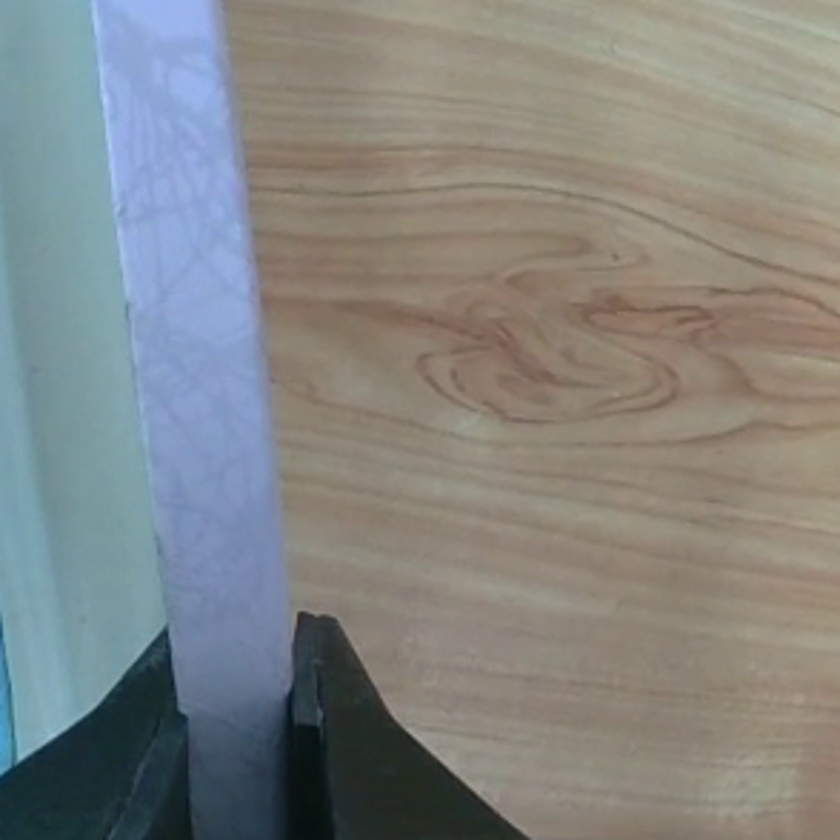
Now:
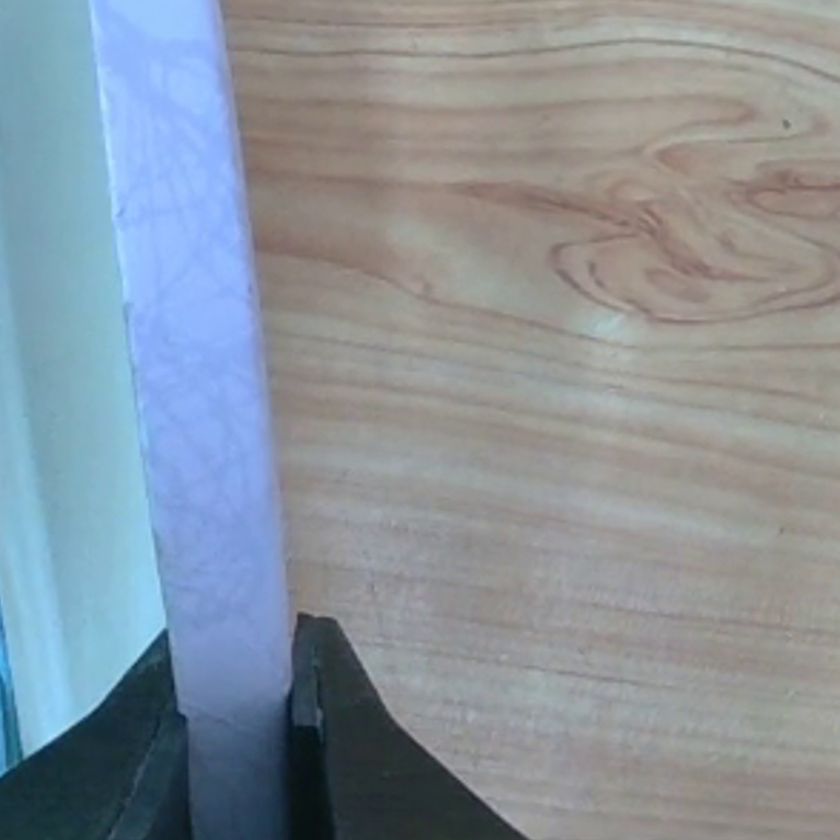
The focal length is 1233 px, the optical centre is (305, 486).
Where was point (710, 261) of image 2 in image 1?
[554, 370]
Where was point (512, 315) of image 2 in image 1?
[385, 414]
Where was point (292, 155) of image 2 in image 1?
hidden
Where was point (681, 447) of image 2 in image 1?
[532, 529]
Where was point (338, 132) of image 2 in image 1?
hidden
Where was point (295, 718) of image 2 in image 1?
on the gripper
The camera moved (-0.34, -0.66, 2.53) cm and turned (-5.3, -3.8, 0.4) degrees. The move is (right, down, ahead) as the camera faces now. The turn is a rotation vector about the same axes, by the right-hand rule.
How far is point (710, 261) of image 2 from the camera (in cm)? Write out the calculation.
Match in image 1: (554, 370)
Lens distortion: small
Corrected for the turn = (554, 370) rotated by (5.3, 3.8, -0.4) degrees = (643, 249)
Shift in x = 643 − 710 = -67 px
Pixels from centre = 643 − 305 = 338 px
Depth = (focal length × move right − pixels from centre × move ahead) / shift = (1233 × (-0.34) − 338 × 2.53) / (-67) = (-419.22 − 855.14) / (-67) = -1274.36 / (-67) = 19.0 cm
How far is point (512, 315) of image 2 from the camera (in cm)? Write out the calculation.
Match in image 1: (385, 414)
Lens distortion: small
Corrected for the turn = (385, 414) rotated by (5.3, 3.8, -0.4) degrees = (468, 297)
Shift in x = 468 − 512 = -44 px
Pixels from centre = 468 − 305 = 163 px
Depth = (focal length × move right − pixels from centre × move ahead) / shift = (1233 × (-0.34) − 163 × 2.53) / (-44) = (-419.22 − 412.39) / (-44) = -831.61 / (-44) = 18.9 cm
